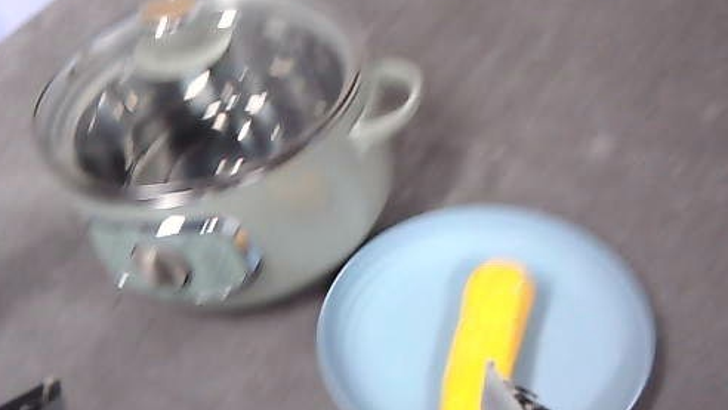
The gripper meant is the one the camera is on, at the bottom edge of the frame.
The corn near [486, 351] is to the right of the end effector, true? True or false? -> True.
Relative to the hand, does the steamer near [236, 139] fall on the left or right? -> Left.
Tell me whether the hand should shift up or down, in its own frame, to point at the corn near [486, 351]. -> Down.
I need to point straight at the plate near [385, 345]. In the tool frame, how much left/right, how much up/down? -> Right: 7.3 centimetres, down: 13.9 centimetres.
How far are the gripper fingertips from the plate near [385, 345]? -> 32.5 centimetres.
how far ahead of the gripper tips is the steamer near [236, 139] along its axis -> 44.6 centimetres.
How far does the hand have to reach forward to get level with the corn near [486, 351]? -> 23.4 centimetres.
